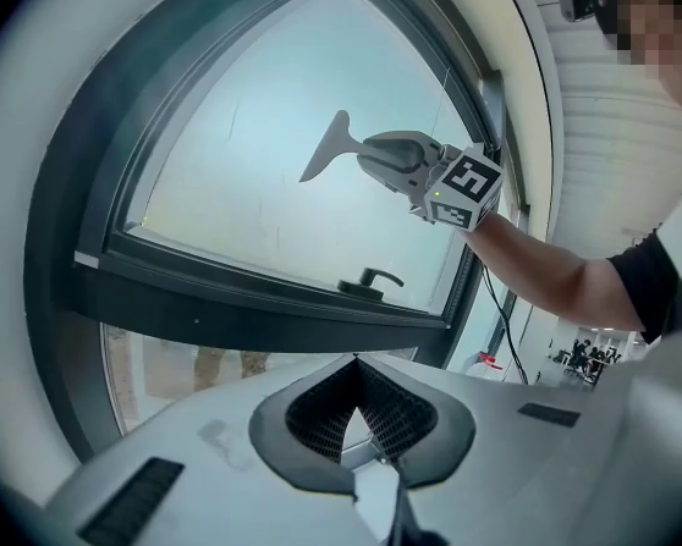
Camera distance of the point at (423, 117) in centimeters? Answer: approx. 37.9 centimetres
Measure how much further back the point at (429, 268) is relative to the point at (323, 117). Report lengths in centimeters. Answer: approx. 28.1 centimetres
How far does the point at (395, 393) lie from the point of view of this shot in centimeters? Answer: approx. 7.4 centimetres
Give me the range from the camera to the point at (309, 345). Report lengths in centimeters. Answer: approx. 29.3 centimetres
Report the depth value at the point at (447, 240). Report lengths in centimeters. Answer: approx. 57.4 centimetres
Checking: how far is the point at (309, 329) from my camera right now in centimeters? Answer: approx. 28.1 centimetres
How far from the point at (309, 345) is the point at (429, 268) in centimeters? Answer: approx. 43.4 centimetres
